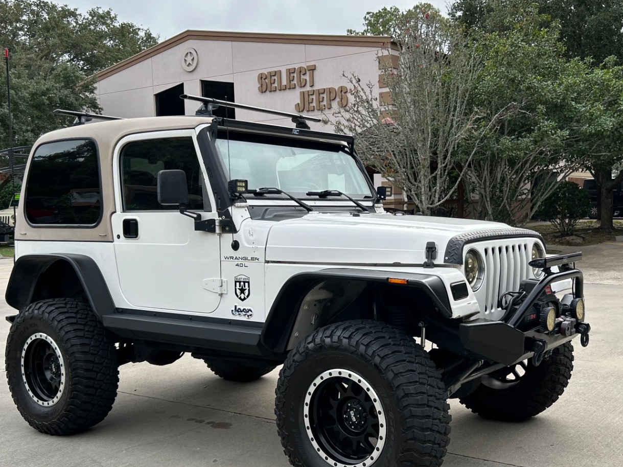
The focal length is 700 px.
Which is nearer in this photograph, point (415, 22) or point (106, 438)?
point (106, 438)

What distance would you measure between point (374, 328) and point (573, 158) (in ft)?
39.3

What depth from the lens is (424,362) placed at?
130 inches

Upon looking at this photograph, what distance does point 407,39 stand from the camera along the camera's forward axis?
13.4 meters

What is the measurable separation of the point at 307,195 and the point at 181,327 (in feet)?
3.72

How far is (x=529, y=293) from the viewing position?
3542 mm

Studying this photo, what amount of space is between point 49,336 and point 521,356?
308cm

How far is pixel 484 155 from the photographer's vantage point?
1349 cm

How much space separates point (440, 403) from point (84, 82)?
79.7 ft

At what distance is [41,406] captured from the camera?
485 cm

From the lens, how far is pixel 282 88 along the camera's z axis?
63.8ft

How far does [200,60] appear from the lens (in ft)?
69.4

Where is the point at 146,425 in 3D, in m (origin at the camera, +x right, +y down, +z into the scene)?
(-1.16, 1.37, 5.06)

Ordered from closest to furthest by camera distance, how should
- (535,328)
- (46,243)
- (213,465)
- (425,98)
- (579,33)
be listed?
(535,328), (213,465), (46,243), (425,98), (579,33)

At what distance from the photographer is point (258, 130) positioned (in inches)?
176

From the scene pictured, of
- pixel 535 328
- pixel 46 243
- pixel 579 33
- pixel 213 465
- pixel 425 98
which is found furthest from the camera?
pixel 579 33

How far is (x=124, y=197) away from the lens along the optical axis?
183 inches

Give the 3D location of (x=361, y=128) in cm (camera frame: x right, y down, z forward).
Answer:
(105, -221, 1464)

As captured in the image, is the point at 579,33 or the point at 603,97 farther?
the point at 579,33

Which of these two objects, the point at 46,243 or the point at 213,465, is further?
the point at 46,243

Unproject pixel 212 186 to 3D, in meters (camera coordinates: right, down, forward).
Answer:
(-0.57, -0.27, 4.13)

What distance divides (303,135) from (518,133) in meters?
10.1

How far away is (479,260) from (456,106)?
9.83 metres
